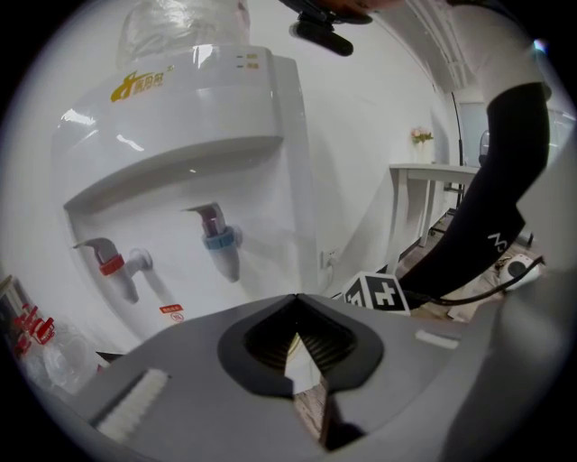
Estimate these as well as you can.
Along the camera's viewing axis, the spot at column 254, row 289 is 16.6 centimeters out.
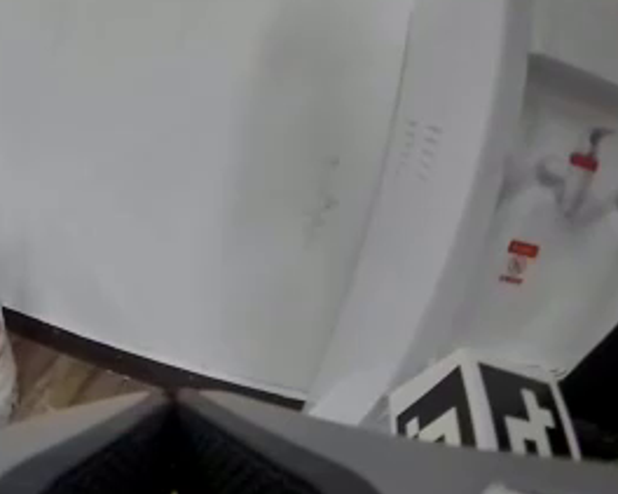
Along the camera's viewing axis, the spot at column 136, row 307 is 64.8 centimeters out.
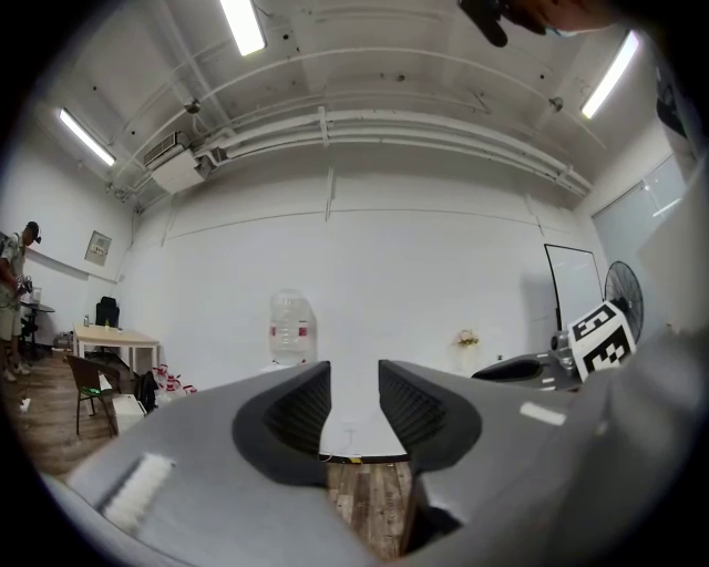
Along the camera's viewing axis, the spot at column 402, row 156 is 165.0 centimeters out.
